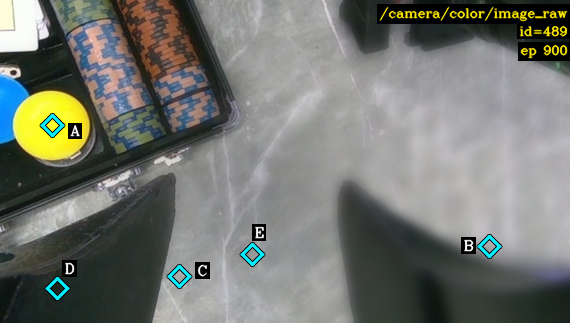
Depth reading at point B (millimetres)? 417 mm
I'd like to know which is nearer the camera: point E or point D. point D
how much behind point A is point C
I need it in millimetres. 50 mm
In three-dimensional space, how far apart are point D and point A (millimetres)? 257 mm
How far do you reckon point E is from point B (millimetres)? 238 mm
